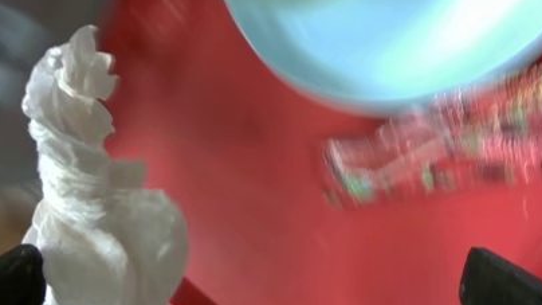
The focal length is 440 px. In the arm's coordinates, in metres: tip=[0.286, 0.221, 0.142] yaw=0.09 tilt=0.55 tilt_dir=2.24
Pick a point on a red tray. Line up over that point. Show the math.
Red tray: at (317, 277)
Where the gripper would land: (342, 177)
Gap right in the picture: about -0.014 m
Gap up in the picture: about -0.057 m
Picture right, in the arm's axes = (cos(yaw), sin(yaw)) = (cos(0.09), sin(0.09)) = (0.996, 0.090)
Picture up, in the arm's axes = (-sin(yaw), cos(yaw)) = (-0.090, 0.996)
Move = gap right * picture right + gap up * picture up = -0.014 * (0.996, 0.090) + (-0.057) * (-0.090, 0.996) = (-0.009, -0.058) m
New position = tip + move = (0.286, 0.221) + (-0.009, -0.058) = (0.277, 0.163) m
Distance to move = sqrt((-0.009)^2 + (-0.058)^2) = 0.059 m
Lined up already (within 0.02 m)? 0.059 >= 0.02, so no
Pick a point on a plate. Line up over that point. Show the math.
Plate: at (468, 6)
Where the gripper would land: (342, 177)
Gap right in the picture: about 0.064 m
Gap up in the picture: about 0.090 m
Picture right, in the arm's axes = (cos(yaw), sin(yaw)) = (cos(0.09), sin(0.09)) = (0.996, 0.090)
Picture up, in the arm's axes = (-sin(yaw), cos(yaw)) = (-0.090, 0.996)
Move = gap right * picture right + gap up * picture up = 0.064 * (0.996, 0.090) + 0.090 * (-0.090, 0.996) = (0.056, 0.095) m
New position = tip + move = (0.286, 0.221) + (0.056, 0.095) = (0.342, 0.316) m
Distance to move = sqrt(0.056^2 + 0.095^2) = 0.110 m
Lined up already (within 0.02 m)? 0.110 >= 0.02, so no
